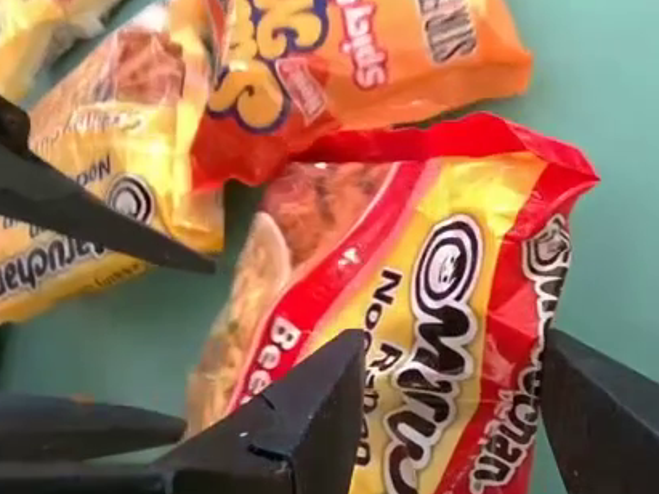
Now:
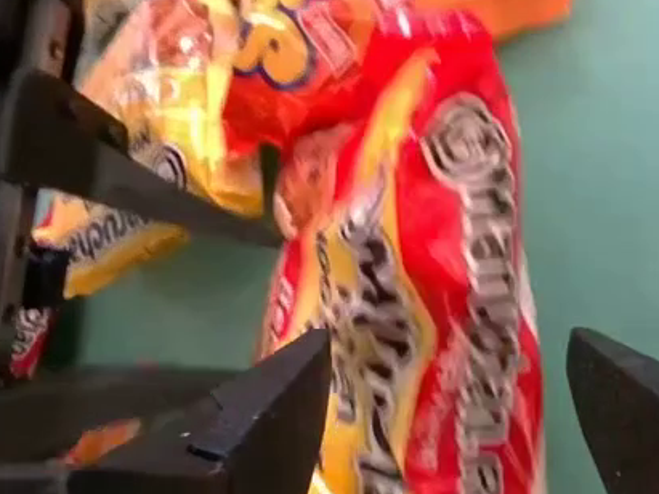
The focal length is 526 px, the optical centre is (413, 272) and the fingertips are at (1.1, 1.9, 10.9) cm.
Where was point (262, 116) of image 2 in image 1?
[232, 155]
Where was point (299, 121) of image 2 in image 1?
[269, 162]
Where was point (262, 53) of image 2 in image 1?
[237, 97]
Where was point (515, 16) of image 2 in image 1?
[478, 88]
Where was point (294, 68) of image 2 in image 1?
[268, 113]
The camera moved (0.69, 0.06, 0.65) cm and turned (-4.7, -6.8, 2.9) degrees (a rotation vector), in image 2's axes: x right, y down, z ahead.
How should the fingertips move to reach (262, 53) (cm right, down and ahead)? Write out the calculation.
Same point in image 1: (237, 97)
Lens distortion: small
Without the rotation = (237, 97) rotated by (4.7, 6.8, -2.9) degrees = (290, 62)
Shift in x = 290 - 262 = 28 px
Pixels from centre = 290 - 413 = -123 px
Depth = (focal length · move right - pixels from centre · move ahead) / shift = (526 · 0.69 - (-123) · 0.65) / 28 = (362.94 - (-79.95)) / 28 = 442.89 / 28 = 15.8 cm
Right of the camera = (x - centre x) · depth / focal length = (262 - 413) · 15.8 / 526 = -4.5 cm
Down from the camera = (y - centre y) · depth / focal length = (53 - 272) · 15.8 / 526 = -6.6 cm
From the fingertips = (right, down, depth) - fingertips = (-4.5, -6.6, 15.8) - (1.1, 1.9, 10.9) = (-5.6, -8.5, 4.9) cm
Would the fingertips close on that exact spot? no
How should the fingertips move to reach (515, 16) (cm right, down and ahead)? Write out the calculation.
Same point in image 1: (478, 88)
Lens distortion: small
Without the rotation = (478, 88) rotated by (4.7, 6.8, -2.9) degrees = (535, 28)
Shift in x = 535 - 515 = 20 px
Pixels from centre = 535 - 413 = 122 px
Depth = (focal length · move right - pixels from centre · move ahead) / shift = (526 · 0.69 - 122 · 0.65) / 20 = (362.94 - 79.3) / 20 = 283.64 / 20 = 14.2 cm
Right of the camera = (x - centre x) · depth / focal length = (515 - 413) · 14.2 / 526 = 2.8 cm
Down from the camera = (y - centre y) · depth / focal length = (16 - 272) · 14.2 / 526 = -6.9 cm
From the fingertips = (right, down, depth) - fingertips = (2.8, -6.9, 14.2) - (1.1, 1.9, 10.9) = (1.7, -8.8, 3.3) cm
Would the fingertips close on that exact spot? no
